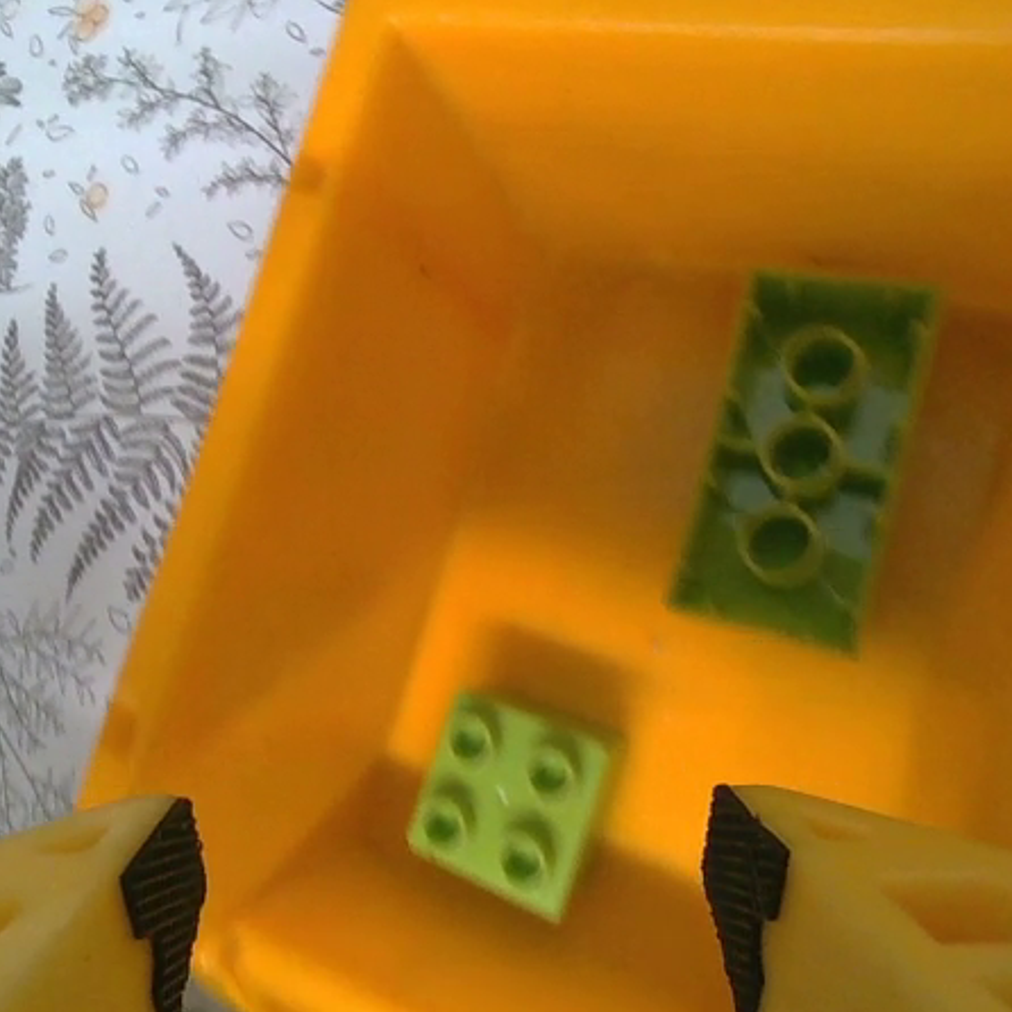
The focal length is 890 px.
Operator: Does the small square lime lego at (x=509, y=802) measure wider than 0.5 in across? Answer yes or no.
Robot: yes
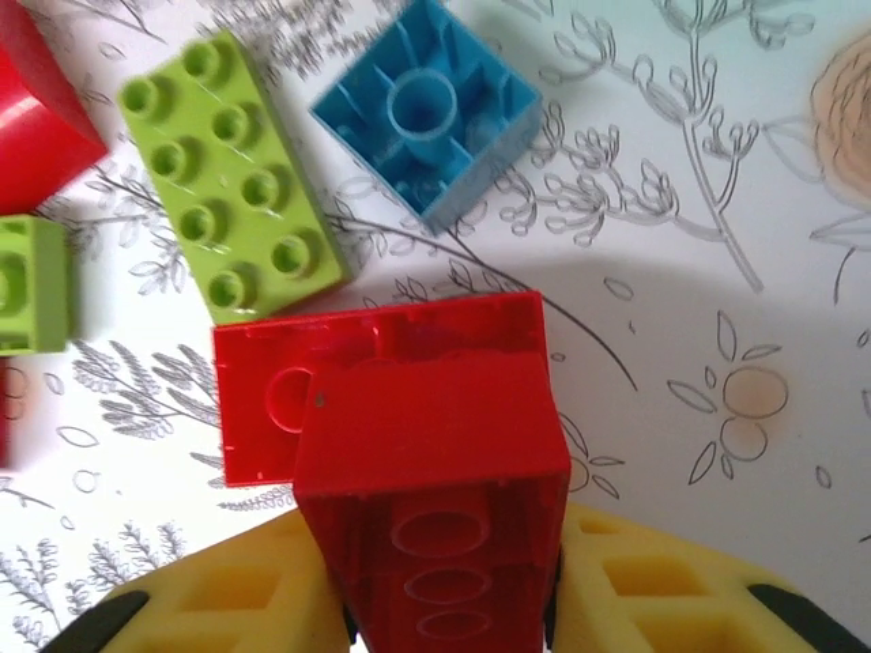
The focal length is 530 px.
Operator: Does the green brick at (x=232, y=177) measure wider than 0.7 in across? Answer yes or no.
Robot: yes
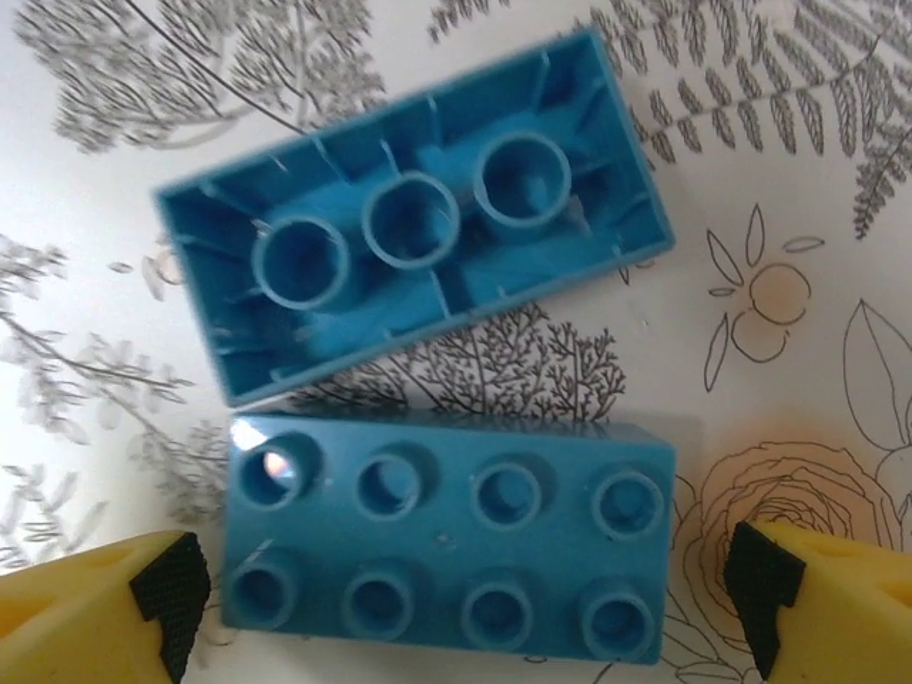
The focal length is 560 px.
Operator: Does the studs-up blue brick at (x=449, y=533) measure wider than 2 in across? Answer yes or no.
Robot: no
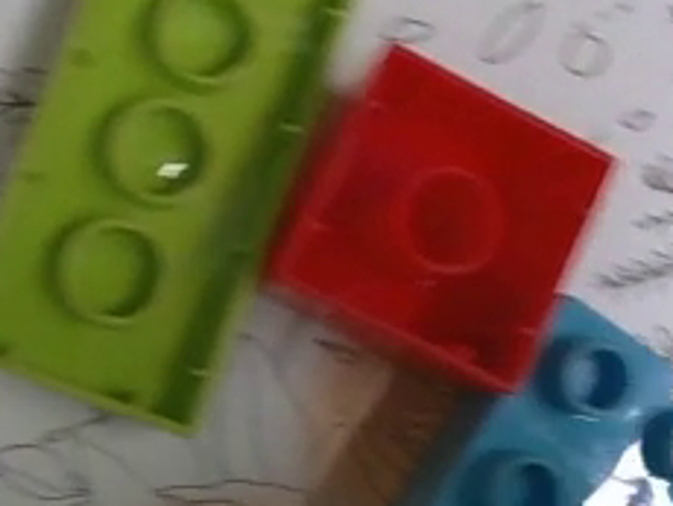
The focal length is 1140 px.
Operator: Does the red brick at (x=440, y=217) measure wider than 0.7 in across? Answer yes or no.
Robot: yes
